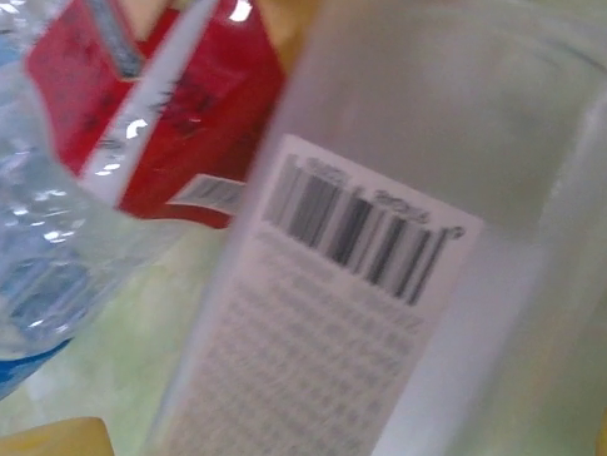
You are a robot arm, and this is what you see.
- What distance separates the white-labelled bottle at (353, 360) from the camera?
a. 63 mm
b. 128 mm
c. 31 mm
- a. 63 mm
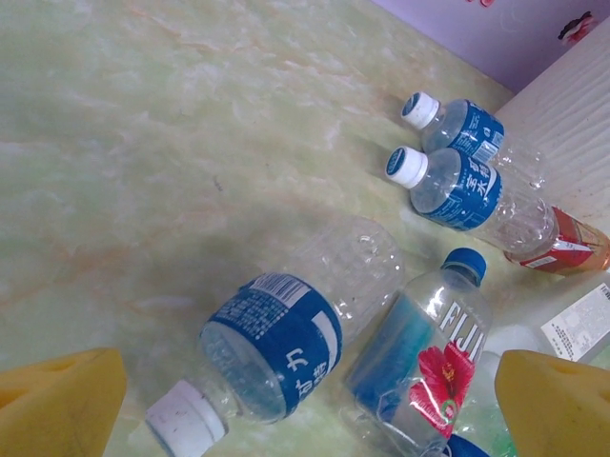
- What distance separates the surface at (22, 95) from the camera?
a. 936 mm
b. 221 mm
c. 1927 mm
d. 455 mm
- b. 221 mm
